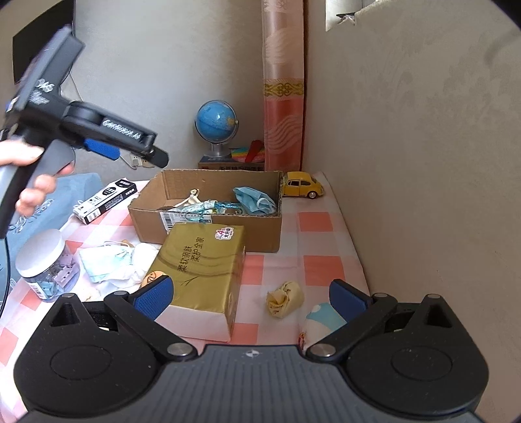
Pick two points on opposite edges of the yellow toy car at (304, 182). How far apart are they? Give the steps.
Real span ≈ 4.9 cm
Edge pixels: (303, 196), (305, 172)
Span in pixels = √((305 - 303)² + (196 - 172)²) = 24 px
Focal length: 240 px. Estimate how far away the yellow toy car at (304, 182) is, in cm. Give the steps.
Distance from the camera = focal length · real span / span in pixels = 240 · 4.9 / 24 = 49.0 cm
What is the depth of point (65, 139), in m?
0.160
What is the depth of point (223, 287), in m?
0.222
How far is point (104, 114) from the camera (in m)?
0.147
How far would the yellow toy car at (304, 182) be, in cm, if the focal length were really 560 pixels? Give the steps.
Distance from the camera = focal length · real span / span in pixels = 560 · 4.9 / 24 = 114.3 cm
